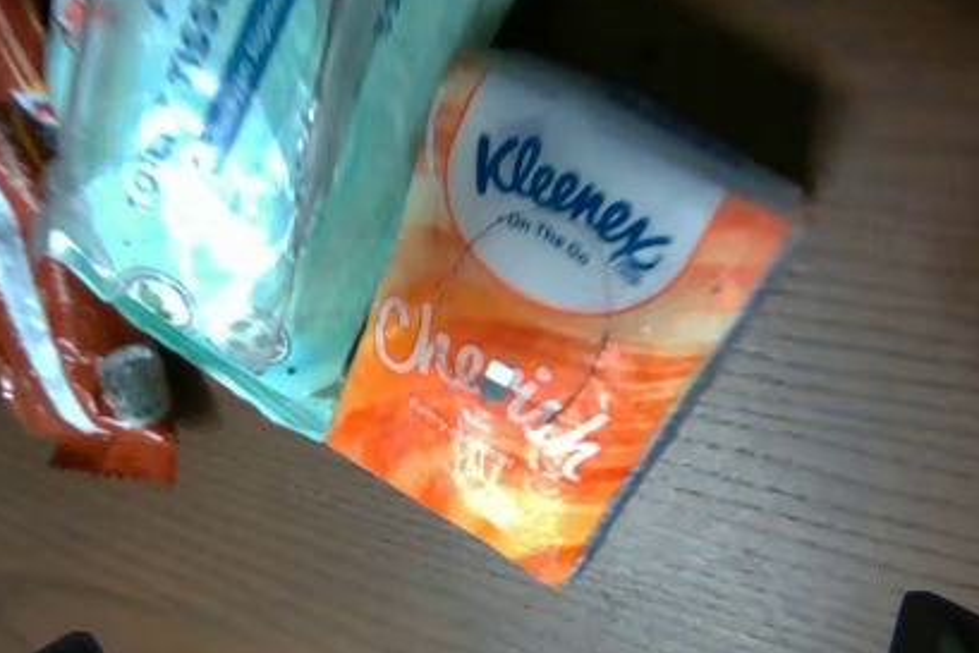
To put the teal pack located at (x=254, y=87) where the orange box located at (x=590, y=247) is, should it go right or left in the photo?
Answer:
Right
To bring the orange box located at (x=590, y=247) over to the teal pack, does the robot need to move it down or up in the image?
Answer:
Up
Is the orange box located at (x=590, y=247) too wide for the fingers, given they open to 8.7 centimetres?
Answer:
No
